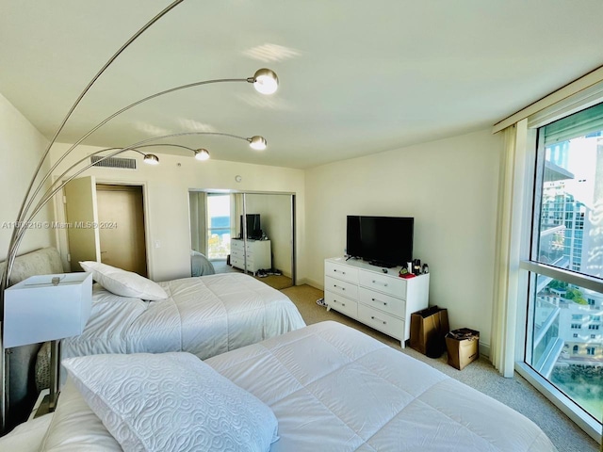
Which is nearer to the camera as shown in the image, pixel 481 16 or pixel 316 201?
pixel 481 16

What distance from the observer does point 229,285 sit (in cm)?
283

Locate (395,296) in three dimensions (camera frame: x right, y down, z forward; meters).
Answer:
(1.11, 0.83, 2.93)

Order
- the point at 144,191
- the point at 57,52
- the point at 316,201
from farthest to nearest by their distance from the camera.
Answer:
the point at 316,201, the point at 144,191, the point at 57,52

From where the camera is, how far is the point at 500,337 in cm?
239

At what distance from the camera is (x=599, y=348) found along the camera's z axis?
5.80 feet

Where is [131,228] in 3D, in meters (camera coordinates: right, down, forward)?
(-2.76, 0.04, 4.00)

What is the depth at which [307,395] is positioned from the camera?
120 cm

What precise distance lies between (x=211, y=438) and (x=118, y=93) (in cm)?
216

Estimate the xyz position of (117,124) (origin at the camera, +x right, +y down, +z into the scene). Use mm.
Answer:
(-1792, -985, 2396)

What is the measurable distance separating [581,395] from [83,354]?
3694mm

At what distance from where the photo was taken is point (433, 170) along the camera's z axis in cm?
307

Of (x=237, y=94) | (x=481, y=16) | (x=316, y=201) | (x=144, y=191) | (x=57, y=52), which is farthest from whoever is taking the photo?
(x=316, y=201)

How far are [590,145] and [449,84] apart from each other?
120 centimetres

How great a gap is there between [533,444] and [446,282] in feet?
7.38

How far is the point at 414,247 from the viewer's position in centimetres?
336

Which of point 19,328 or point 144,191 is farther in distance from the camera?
point 144,191

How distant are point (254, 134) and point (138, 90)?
1.16 m

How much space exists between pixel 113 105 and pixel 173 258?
7.69 feet

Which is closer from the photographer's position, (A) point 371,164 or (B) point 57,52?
(B) point 57,52

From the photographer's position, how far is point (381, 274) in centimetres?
311

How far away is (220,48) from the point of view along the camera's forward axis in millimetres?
1305

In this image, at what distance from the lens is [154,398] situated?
787 mm
